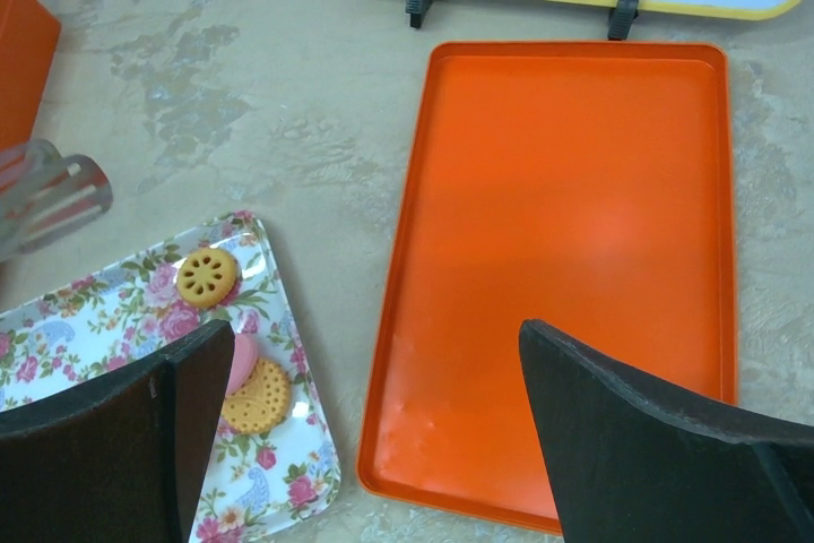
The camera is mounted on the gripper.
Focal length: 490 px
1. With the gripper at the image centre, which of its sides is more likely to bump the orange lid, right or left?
Right
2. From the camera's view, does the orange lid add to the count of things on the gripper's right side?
Yes
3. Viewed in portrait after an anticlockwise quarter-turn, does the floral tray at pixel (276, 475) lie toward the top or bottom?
Bottom
